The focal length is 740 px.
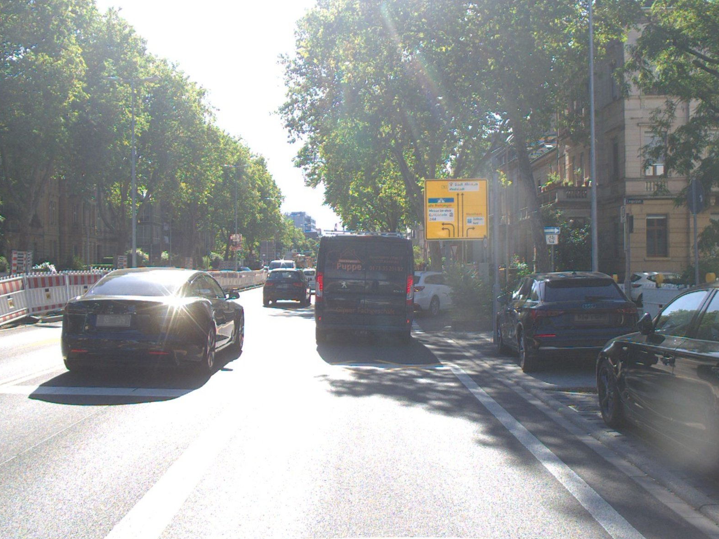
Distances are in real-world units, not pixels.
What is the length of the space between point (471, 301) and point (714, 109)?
398 inches

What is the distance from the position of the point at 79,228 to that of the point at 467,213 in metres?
54.8

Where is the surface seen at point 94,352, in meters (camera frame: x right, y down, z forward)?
(-3.24, 0.97, 9.15)

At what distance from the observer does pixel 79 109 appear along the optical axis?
1767 inches

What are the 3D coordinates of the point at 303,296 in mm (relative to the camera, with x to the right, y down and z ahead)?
(-2155, 990, 28856)

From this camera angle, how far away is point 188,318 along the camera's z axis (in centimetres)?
960

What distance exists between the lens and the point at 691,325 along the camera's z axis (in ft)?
18.6

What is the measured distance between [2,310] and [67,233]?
6734 cm

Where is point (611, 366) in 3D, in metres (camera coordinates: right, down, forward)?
(2.44, 0.90, 7.12)

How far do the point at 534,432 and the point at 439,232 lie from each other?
107ft

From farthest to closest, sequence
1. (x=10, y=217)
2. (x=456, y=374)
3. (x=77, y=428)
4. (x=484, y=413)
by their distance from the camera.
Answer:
(x=10, y=217) > (x=456, y=374) > (x=484, y=413) > (x=77, y=428)

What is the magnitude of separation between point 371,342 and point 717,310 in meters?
10.9

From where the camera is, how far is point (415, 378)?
33.9 ft

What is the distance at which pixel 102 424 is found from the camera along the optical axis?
7067 mm

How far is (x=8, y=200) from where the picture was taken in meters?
57.1

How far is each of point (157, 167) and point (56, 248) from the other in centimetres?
1991

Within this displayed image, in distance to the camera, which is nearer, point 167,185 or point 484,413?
point 484,413

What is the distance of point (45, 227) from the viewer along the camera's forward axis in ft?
247

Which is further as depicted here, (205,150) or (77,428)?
(205,150)

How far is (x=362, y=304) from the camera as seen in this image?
1459cm

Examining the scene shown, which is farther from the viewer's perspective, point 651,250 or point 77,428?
point 651,250

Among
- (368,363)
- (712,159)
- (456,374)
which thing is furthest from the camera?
(712,159)

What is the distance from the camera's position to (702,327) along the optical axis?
5343mm
